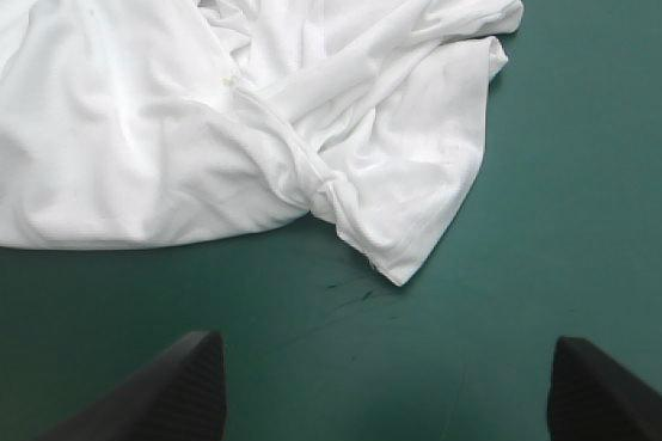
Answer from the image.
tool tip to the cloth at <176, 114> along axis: 21.0 centimetres.
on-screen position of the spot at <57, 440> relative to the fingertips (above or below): Below.
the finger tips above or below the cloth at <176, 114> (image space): Below.
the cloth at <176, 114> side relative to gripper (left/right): Left.
